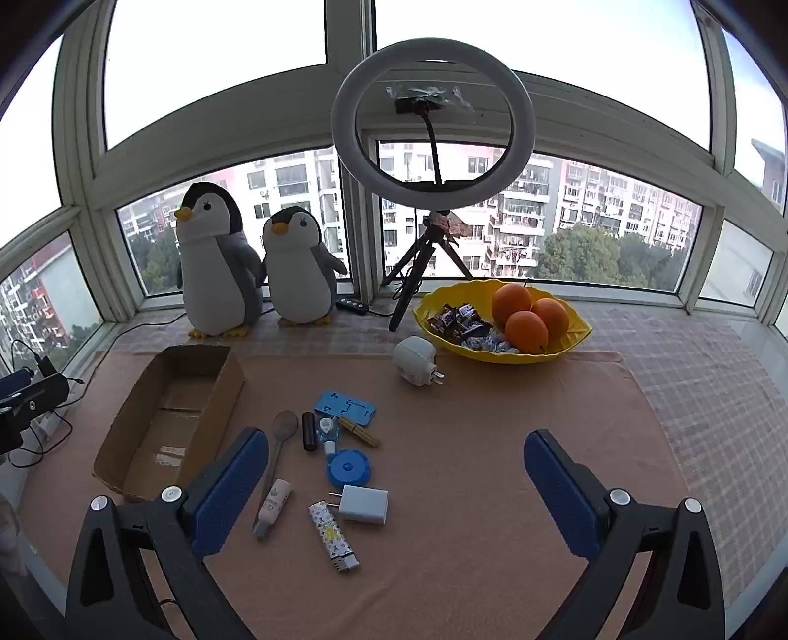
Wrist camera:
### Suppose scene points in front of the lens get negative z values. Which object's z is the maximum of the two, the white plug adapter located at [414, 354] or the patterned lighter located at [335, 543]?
the patterned lighter

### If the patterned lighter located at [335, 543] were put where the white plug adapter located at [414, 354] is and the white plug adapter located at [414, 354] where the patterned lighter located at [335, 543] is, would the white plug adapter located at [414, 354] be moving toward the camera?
yes

